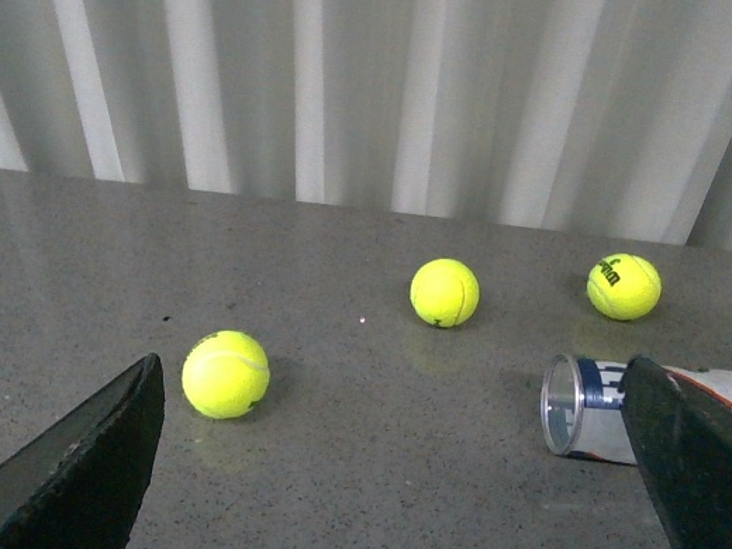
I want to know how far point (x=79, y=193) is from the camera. 30.0 inches
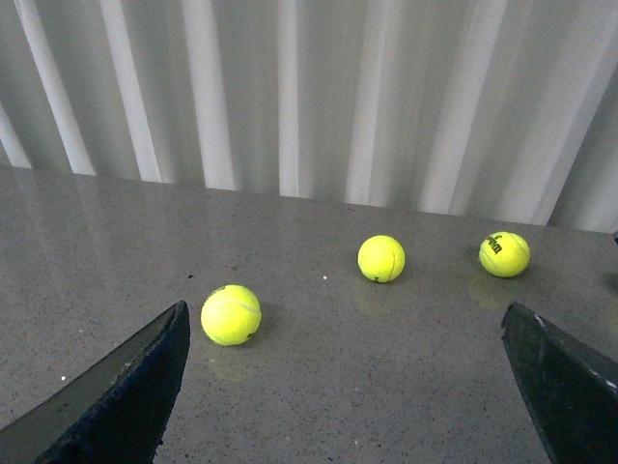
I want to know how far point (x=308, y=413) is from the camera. 14.8 inches
